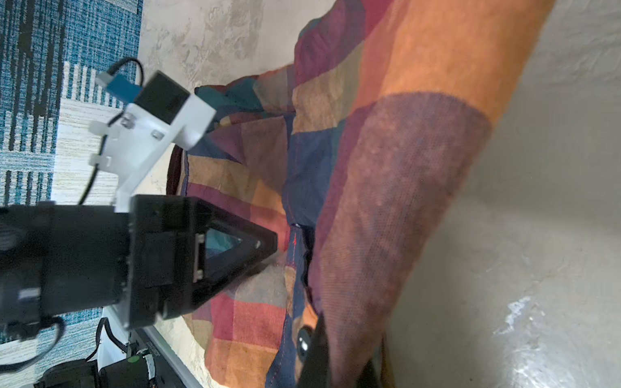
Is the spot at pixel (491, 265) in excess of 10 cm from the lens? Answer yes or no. yes
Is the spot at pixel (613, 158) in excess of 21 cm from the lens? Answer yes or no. no
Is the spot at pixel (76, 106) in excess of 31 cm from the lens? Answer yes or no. yes
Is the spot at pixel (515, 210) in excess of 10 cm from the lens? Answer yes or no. yes
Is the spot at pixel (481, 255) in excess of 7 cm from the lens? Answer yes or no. yes
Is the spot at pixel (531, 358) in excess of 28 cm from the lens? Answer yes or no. no
